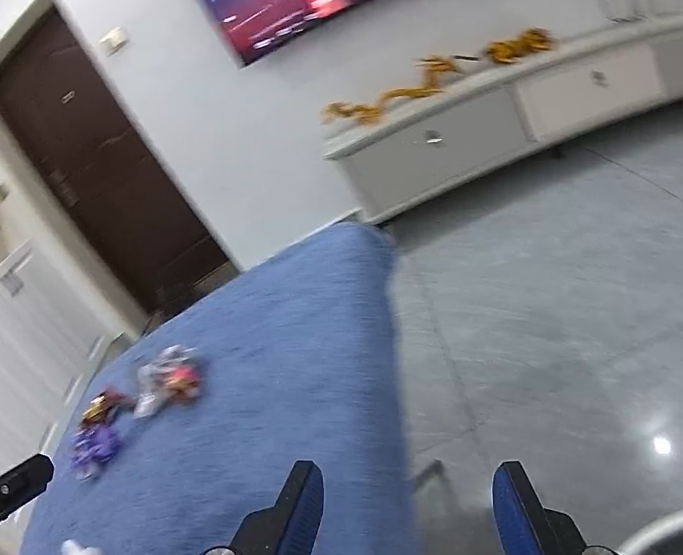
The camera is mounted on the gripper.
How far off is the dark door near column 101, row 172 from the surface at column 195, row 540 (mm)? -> 2555
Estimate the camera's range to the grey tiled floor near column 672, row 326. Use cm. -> 72.5
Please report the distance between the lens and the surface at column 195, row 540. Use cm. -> 28.9
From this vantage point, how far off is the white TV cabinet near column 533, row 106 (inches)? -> 53.6
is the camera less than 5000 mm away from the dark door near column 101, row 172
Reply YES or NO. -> YES
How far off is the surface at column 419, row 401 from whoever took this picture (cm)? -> 94.3
